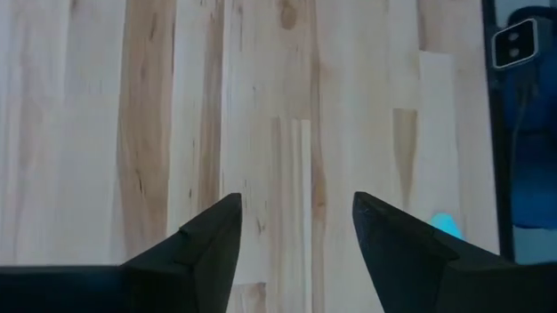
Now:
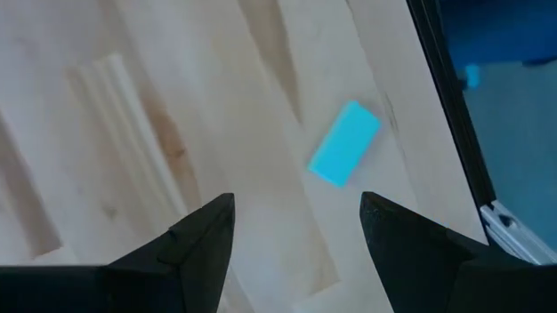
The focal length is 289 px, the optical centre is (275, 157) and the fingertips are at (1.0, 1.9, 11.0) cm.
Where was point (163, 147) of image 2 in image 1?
[313, 195]
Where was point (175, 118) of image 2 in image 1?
[327, 177]
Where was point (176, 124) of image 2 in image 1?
[326, 181]
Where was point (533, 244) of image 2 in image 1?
out of view
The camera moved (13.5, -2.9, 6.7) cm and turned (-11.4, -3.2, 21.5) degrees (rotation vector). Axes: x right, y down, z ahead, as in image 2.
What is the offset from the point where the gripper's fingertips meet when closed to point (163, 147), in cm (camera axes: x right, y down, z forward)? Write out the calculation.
In image 1: (313, 195)
Lens distortion: small
Without the rotation = (313, 195) rotated by (11.4, 3.2, -21.5) degrees = (330, 119)
Parallax in x = 330 - 163 = 167 px
Pixels from centre = 330 - 275 = 55 px
Depth = (focal length * move right - pixels from centre * move ahead) / parallax = (289 * 13.5 - 55 * 6.7) / 167 = (3901.5 - 368.5) / 167 = 3533 / 167 = 21.2 cm
Right of the camera = (x - centre x) * depth / focal length = (163 - 275) * 21.2 / 289 = -8.2 cm
Down from the camera = (y - centre y) * depth / focal length = (147 - 157) * 21.2 / 289 = -0.7 cm
From the fingertips = (right, down, depth) - fingertips = (-8.2, -0.7, 21.2) - (1.0, 1.9, 11.0) = (-9.2, -2.6, 10.2) cm
Would the fingertips close on that exact spot? no
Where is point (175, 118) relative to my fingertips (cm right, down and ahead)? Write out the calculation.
In image 1: (327, 177)
Lens distortion: small
Without the rotation = (327, 177) rotated by (11.4, 3.2, -21.5) degrees = (337, 96)
Parallax in x = 337 - 175 = 162 px
Pixels from centre = 337 - 275 = 62 px
Depth = (focal length * move right - pixels from centre * move ahead) / parallax = (289 * 13.5 - 62 * 6.7) / 162 = (3901.5 - 415.4) / 162 = 3486.1 / 162 = 21.5 cm
Right of the camera = (x - centre x) * depth / focal length = (175 - 275) * 21.5 / 289 = -7.4 cm
Down from the camera = (y - centre y) * depth / focal length = (118 - 157) * 21.5 / 289 = -2.9 cm
From the fingertips = (right, down, depth) - fingertips = (-7.4, -2.9, 21.5) - (1.0, 1.9, 11.0) = (-8.4, -4.8, 10.5) cm
Would the fingertips close on that exact spot? no
